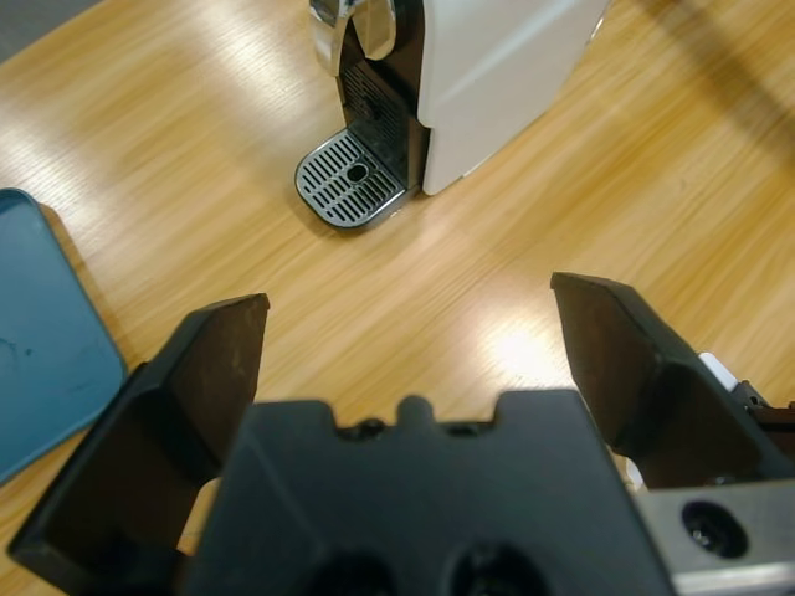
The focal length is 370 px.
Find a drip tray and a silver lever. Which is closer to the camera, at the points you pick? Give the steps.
Drip tray: pixel (345, 185), depth ≈ 32.4 cm
Silver lever: pixel (377, 24), depth ≈ 19.0 cm
Comparison: 19.0 < 32.4
Closer: silver lever
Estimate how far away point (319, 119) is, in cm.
36.4
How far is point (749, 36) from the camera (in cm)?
42.3
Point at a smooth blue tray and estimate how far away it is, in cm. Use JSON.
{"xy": [62, 365], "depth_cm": 30.1}
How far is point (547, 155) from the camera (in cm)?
37.1
